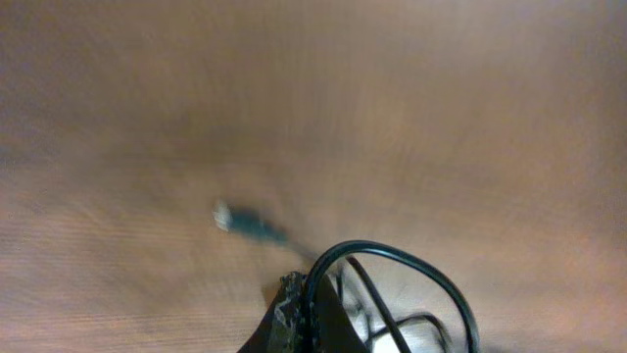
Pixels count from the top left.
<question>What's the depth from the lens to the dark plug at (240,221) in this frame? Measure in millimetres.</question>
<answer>197 millimetres</answer>
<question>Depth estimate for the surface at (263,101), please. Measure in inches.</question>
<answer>8.5 inches</answer>
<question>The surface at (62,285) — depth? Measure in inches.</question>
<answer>6.0 inches</answer>
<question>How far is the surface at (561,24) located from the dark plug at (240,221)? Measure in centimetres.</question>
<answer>51.3 centimetres</answer>
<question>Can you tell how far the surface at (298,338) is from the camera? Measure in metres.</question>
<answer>0.061 metres</answer>
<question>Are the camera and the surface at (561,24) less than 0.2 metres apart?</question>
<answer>no</answer>
